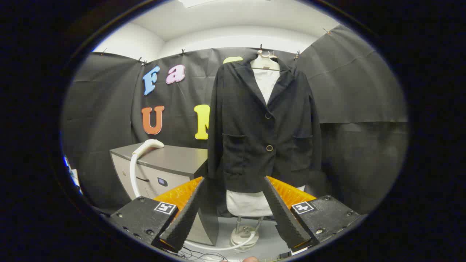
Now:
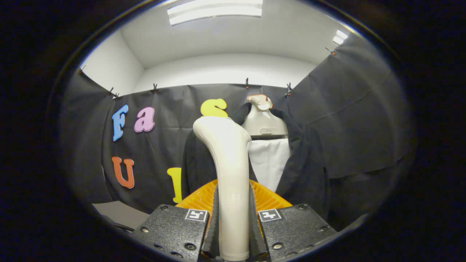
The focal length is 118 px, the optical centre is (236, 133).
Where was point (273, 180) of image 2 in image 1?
[269, 89]
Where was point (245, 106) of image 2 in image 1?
[253, 54]
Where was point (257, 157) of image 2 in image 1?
[259, 76]
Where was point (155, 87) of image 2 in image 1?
[183, 51]
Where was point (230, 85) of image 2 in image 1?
[247, 48]
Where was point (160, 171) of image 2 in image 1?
[188, 110]
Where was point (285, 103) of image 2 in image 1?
[294, 64]
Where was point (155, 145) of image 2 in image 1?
[185, 90]
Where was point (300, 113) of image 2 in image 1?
[304, 71]
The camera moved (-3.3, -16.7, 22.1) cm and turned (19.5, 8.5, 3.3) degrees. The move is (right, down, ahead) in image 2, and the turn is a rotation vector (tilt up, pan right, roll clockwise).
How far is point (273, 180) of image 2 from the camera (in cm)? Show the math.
Match in image 1: (269, 89)
Lens distortion: too large to triangulate
Depth by eye ≈ 23.3 cm
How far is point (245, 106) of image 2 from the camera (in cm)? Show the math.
Match in image 1: (253, 54)
Lens distortion: too large to triangulate
Depth by eye ≈ 32.6 cm
